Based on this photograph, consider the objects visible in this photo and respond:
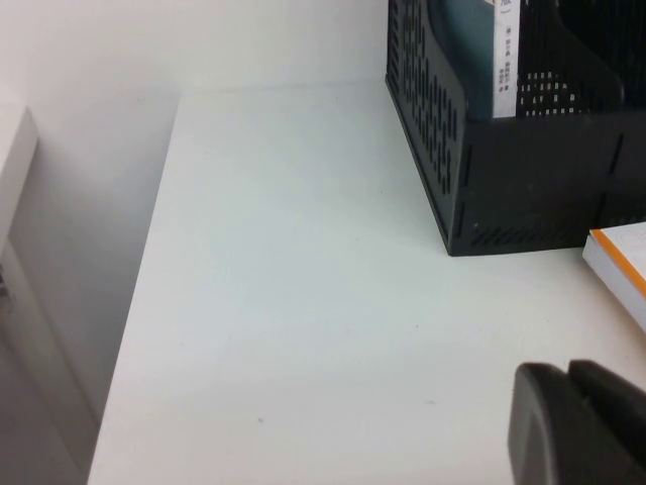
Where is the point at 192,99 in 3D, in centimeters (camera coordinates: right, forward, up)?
(-12.1, 58.5, 14.5)

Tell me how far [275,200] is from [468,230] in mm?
146

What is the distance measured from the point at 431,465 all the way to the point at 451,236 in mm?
156

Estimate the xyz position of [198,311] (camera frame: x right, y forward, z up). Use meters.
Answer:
(-0.072, 0.365, -0.037)

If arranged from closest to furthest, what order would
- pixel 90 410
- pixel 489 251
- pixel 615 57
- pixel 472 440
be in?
pixel 472 440 < pixel 489 251 < pixel 615 57 < pixel 90 410

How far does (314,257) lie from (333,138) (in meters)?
0.156

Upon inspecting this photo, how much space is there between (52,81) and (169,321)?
0.334 meters

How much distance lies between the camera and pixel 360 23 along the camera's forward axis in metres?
0.562

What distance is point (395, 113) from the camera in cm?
55.2

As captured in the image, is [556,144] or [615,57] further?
[615,57]

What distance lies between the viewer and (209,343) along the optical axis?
346 millimetres

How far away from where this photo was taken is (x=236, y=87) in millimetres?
592

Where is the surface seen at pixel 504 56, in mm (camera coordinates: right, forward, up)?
(104, 346, 110)

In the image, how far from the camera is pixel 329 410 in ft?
1.011

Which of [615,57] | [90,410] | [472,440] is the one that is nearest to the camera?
[472,440]

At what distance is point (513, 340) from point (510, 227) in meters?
0.079

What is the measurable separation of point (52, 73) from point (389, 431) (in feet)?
1.523

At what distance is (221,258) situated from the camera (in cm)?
40.3

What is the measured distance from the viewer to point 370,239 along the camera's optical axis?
41.4 cm

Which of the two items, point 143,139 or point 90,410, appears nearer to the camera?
point 143,139

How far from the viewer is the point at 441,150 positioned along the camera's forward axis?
1.312ft

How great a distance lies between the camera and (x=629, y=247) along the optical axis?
0.357 meters

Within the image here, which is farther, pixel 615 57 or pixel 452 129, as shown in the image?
pixel 615 57
